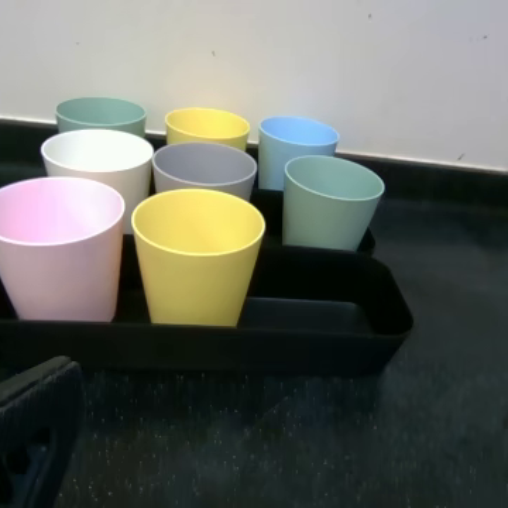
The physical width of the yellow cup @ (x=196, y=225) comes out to 0.066 m.
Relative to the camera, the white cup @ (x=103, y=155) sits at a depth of 0.367 m.
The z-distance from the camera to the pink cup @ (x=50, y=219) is 0.287 m.
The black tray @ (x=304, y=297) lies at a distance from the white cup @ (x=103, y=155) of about 0.197 m.
